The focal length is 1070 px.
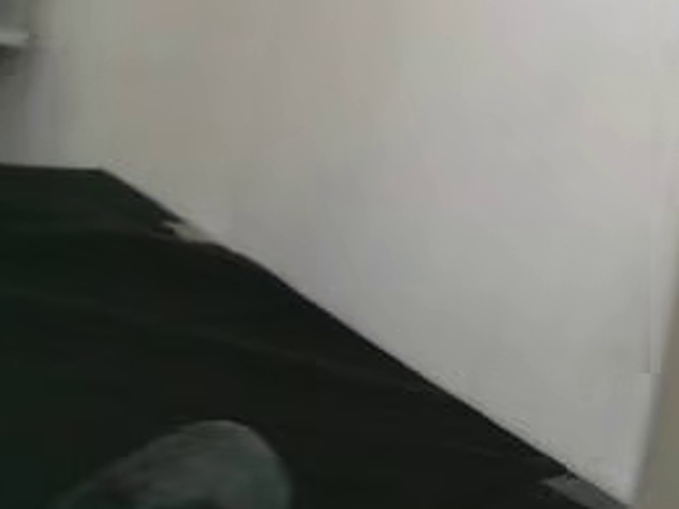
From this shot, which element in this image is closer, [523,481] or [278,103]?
[523,481]

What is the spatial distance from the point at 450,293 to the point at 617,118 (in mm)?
178

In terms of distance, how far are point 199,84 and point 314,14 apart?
12.6 cm

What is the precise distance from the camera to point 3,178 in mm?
930

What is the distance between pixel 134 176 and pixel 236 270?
0.470 feet

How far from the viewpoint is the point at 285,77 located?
85.8cm

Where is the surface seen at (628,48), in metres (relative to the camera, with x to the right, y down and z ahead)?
(0.178, -0.127, 0.643)

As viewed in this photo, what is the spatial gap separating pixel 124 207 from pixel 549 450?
0.433m

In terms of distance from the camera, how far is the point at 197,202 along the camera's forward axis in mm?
913

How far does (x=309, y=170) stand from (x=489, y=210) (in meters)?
0.177

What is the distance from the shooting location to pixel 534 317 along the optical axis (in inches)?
27.47

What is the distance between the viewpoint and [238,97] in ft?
2.905

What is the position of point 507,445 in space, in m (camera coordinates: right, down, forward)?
(0.112, 0.126, 0.690)

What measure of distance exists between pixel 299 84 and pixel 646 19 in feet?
1.000

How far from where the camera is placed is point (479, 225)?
0.733 metres

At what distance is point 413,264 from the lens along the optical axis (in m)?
0.776

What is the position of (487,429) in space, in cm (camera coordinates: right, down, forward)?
(10.1, 11.9, 71.1)

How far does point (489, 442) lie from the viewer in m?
0.690

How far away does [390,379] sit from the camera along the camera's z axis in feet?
2.476
